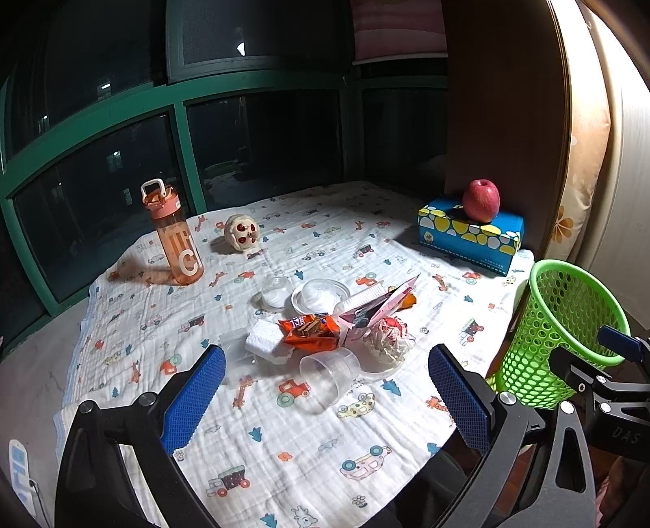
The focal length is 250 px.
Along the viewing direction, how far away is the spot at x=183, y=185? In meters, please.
Roughly 0.60 meters from the viewpoint.
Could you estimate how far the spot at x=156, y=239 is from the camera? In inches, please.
23 inches.
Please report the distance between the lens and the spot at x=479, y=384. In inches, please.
About 3 inches.
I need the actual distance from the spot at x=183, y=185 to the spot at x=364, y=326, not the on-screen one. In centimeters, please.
roughly 64 centimeters
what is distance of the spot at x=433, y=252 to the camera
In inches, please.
Depth: 20 inches.
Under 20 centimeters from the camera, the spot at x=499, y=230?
No.
